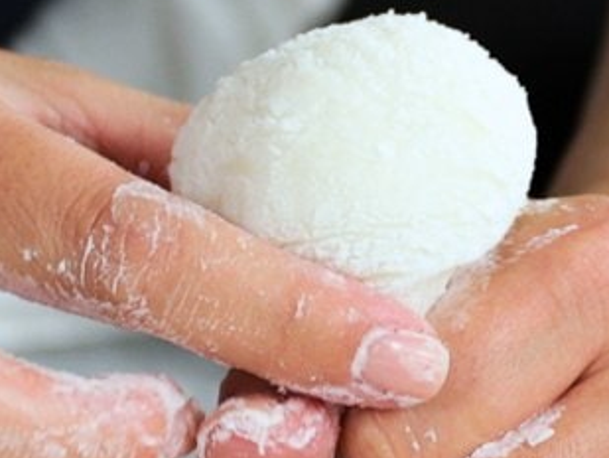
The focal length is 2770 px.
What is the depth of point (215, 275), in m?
0.43
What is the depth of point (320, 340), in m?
0.43
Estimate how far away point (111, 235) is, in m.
0.43
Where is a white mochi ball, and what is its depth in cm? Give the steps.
Location: (367, 152)
Opposite edges: (178, 141), (533, 160)
Size in the image = sqrt((533 - 178)^2 + (160 - 141)^2) = 356 px
Physical size ≈ 5.7 cm
Depth = focal length * physical size / size in the image = 2770 * 5.7 / 356 = 44.4 cm
